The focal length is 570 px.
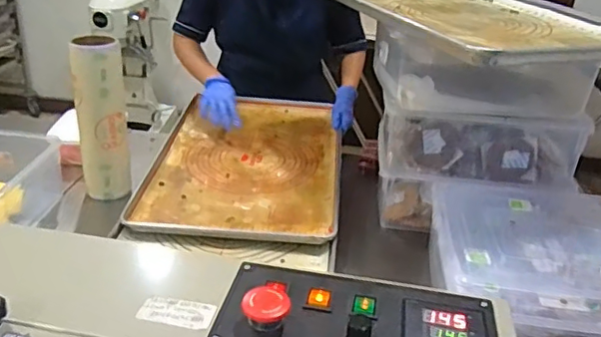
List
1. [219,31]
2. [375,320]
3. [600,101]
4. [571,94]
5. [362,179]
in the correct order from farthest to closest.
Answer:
[600,101] > [219,31] > [362,179] > [571,94] > [375,320]

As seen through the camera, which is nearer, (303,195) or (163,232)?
(163,232)

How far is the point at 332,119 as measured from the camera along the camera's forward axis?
1.392 metres

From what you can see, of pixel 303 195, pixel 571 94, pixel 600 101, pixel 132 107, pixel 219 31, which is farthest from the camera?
pixel 132 107

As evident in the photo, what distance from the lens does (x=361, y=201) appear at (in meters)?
1.313

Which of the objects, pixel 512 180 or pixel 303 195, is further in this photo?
pixel 303 195

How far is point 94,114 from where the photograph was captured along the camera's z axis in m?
1.069

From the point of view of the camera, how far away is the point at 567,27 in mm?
998

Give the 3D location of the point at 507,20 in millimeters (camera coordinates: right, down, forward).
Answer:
(378, -270, 1035)

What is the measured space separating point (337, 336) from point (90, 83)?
770 mm

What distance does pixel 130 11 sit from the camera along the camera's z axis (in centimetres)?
253.4

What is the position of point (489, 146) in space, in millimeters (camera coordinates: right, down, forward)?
(338, -40, 1015)

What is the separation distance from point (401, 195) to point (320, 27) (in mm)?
574

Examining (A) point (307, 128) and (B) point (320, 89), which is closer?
(A) point (307, 128)

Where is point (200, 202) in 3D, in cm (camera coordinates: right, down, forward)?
(-19.9, 6.8, 112.3)

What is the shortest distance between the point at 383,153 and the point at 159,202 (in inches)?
17.54

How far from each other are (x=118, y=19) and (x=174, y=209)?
5.427 ft

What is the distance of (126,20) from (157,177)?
1564mm

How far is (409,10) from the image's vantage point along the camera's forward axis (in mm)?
1083

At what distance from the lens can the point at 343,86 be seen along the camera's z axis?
4.781ft

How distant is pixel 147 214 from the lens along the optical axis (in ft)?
3.513

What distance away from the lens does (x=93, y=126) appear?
1.077 meters

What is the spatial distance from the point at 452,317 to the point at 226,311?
0.193m
